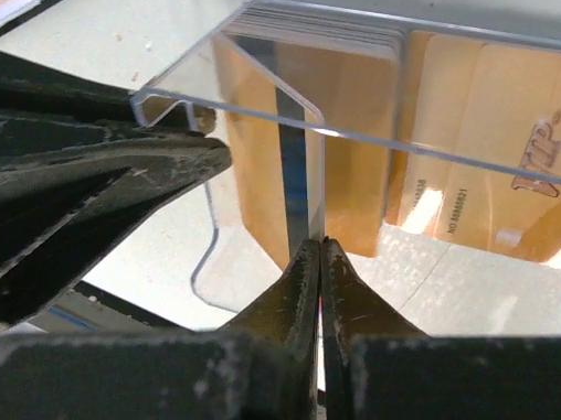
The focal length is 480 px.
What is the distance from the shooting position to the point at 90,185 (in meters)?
0.130

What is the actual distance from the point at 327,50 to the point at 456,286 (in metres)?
0.136

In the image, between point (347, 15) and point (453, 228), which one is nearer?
point (347, 15)

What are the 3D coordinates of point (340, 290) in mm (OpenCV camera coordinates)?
(13, 17, 99)

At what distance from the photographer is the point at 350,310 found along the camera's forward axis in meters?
0.088

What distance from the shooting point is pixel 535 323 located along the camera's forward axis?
214mm

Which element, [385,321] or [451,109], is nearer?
[385,321]

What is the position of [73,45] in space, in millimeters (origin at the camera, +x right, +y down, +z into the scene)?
(-87, -70, 205)

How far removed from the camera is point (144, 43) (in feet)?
0.621

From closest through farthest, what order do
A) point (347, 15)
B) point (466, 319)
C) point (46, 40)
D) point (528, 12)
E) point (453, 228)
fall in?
point (528, 12)
point (347, 15)
point (453, 228)
point (46, 40)
point (466, 319)

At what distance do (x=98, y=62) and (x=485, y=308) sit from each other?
20.7 centimetres

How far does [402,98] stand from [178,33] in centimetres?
8.8

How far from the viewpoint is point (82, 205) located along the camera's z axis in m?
0.131

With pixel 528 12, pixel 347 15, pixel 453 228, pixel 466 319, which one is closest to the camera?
pixel 528 12

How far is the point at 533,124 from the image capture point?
141 mm

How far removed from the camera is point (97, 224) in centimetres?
14.7

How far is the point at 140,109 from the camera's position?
134 millimetres

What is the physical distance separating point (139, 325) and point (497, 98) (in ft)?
1.109

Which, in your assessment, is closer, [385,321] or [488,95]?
[385,321]

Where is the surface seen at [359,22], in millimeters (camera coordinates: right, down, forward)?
(25, -59, 145)

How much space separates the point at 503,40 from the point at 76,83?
0.120m

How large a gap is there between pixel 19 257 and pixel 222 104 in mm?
66

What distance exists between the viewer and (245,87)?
0.140 meters
